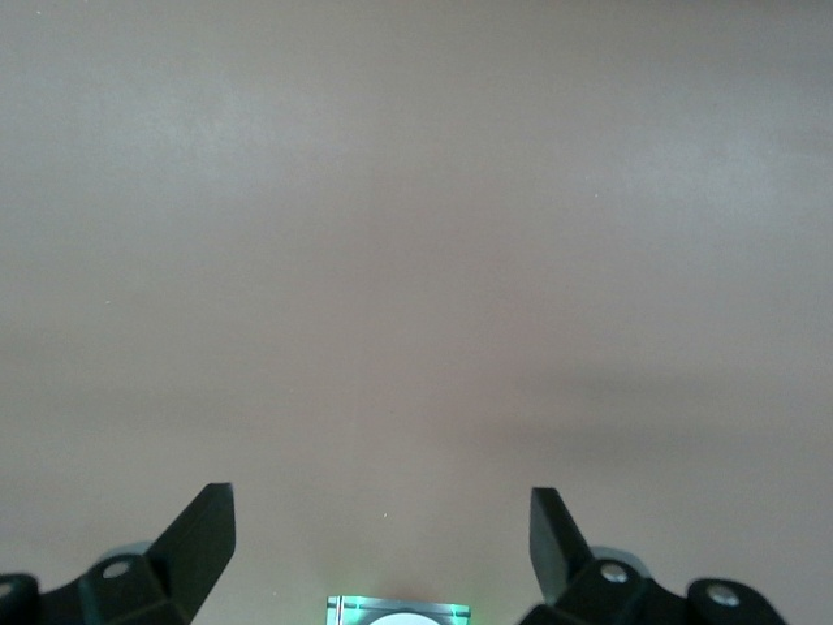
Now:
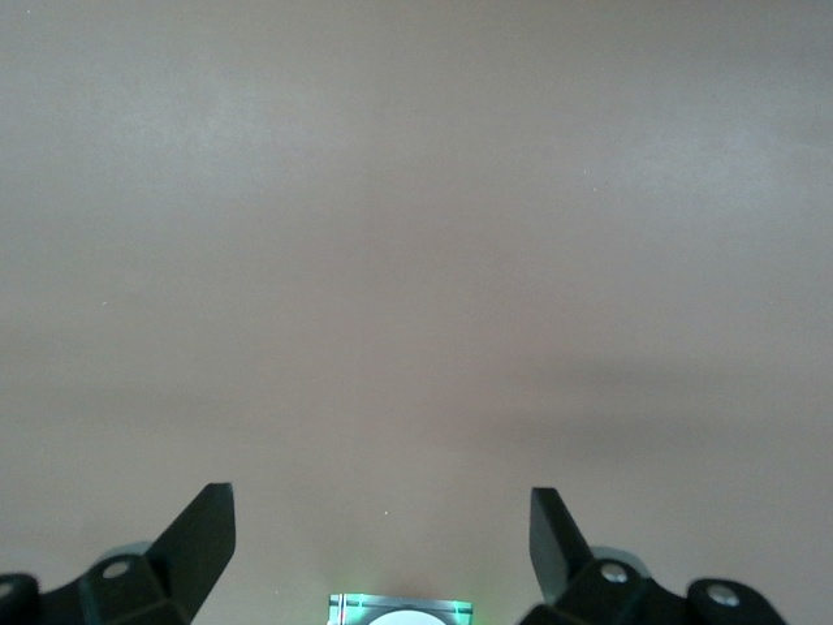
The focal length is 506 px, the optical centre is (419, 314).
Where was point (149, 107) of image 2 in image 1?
[155, 108]
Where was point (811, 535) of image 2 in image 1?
[808, 541]
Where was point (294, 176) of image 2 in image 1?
[299, 178]
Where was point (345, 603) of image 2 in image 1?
[343, 605]
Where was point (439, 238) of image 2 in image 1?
[442, 242]
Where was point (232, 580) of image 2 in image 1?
[230, 581]
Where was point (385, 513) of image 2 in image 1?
[385, 515]
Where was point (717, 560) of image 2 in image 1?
[715, 565]
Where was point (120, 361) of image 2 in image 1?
[122, 360]
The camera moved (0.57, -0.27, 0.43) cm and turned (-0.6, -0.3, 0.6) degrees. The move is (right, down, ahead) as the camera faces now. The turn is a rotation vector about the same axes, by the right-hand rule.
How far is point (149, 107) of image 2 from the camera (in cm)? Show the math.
In image 1: (155, 108)
Lens distortion: small
Corrected for the turn = (155, 108) rotated by (0.6, 0.3, -0.6) degrees = (155, 105)
Shift in x = 155 - 149 = 6 px, too small to triangulate
Depth: about 56.7 cm
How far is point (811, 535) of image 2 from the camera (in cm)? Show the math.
In image 1: (808, 541)
Lens distortion: small
Corrected for the turn = (808, 541) rotated by (0.6, 0.3, -0.6) degrees = (813, 531)
Shift in y = 531 - 535 = -4 px, too small to triangulate
Depth: about 66.8 cm
